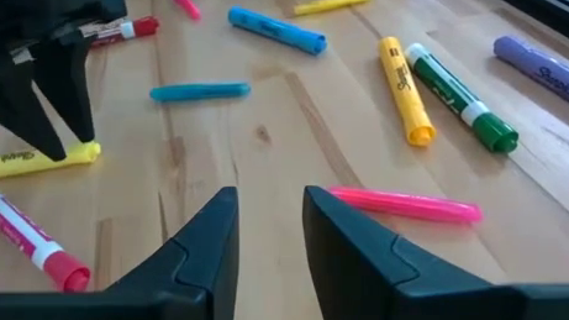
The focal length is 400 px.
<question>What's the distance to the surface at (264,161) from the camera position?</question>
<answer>That's 0.292 metres.</answer>
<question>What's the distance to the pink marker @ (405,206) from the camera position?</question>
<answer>That's 0.249 metres.</answer>
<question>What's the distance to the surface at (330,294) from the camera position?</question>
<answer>That's 0.090 metres.</answer>
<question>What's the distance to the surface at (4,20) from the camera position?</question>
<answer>That's 0.215 metres.</answer>
